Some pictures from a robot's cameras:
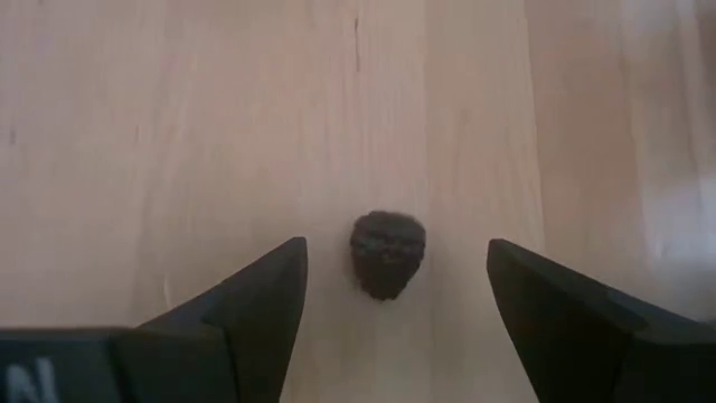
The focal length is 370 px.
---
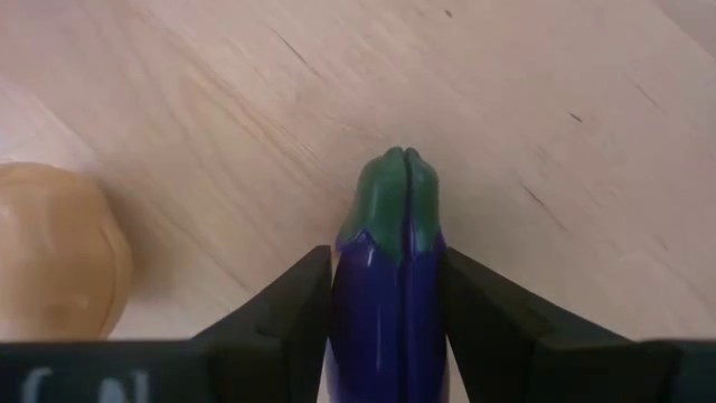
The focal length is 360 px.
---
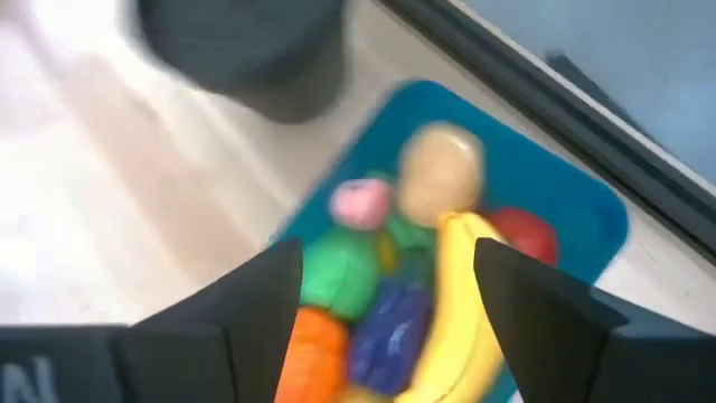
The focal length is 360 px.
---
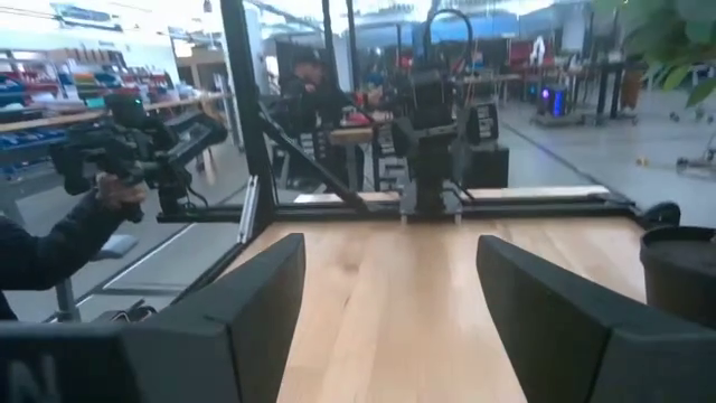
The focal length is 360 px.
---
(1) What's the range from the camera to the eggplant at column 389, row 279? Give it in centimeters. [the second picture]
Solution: It's roughly 8.5cm from the lens.
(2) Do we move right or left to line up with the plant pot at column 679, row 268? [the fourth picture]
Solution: For the plant pot at column 679, row 268, it's right.
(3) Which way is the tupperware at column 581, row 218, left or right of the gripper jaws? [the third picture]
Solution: Right for the tupperware at column 581, row 218.
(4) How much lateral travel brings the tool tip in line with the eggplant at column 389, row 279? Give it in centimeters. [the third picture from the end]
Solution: My estimate is 0.3cm to the left.
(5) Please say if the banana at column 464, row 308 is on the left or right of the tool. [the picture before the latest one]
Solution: The banana at column 464, row 308? right.
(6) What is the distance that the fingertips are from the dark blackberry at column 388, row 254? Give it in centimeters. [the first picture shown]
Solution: I'd put it at 1.0cm.
